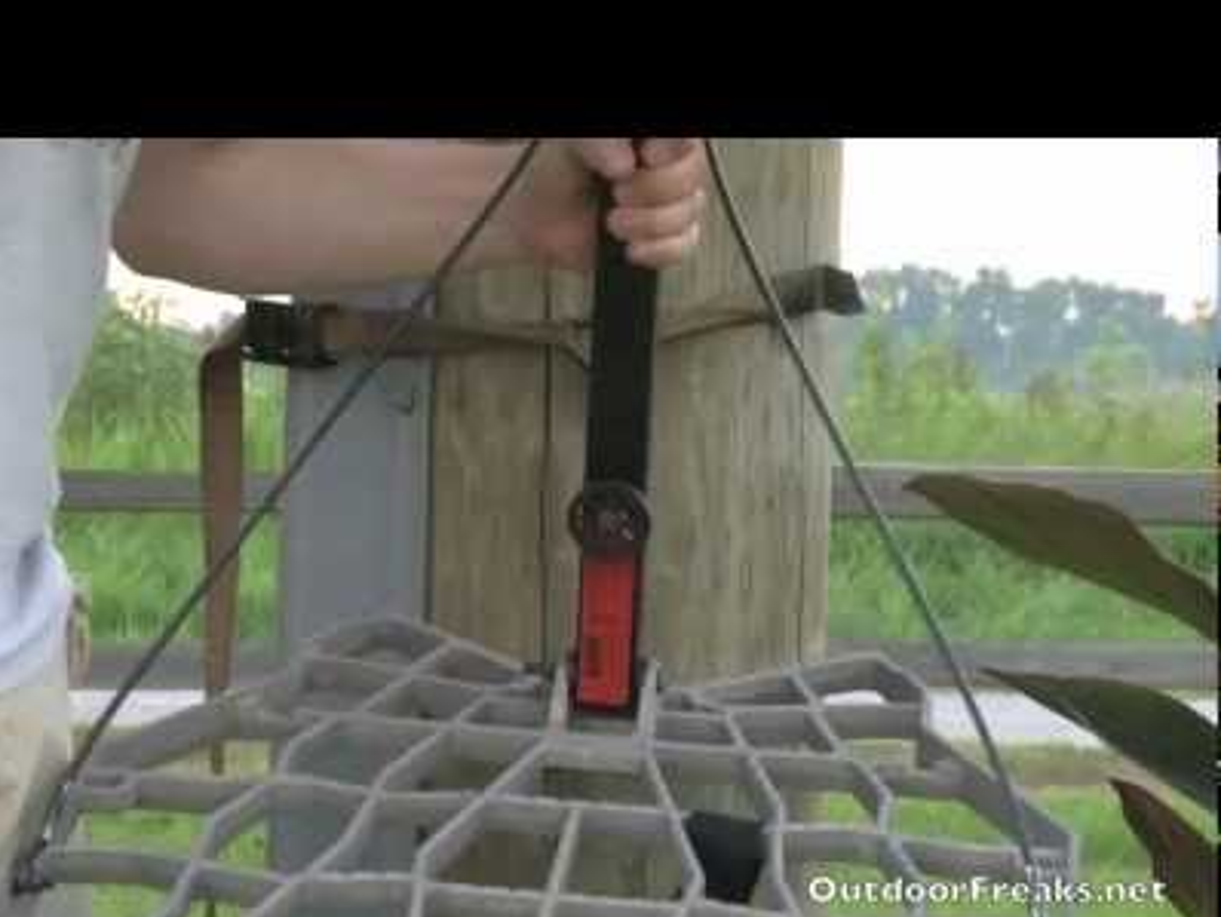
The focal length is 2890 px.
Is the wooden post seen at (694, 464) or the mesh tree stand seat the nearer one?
The mesh tree stand seat.
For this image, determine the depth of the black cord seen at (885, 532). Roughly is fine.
1.4 meters.
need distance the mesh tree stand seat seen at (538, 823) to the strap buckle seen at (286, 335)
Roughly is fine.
0.4 meters.
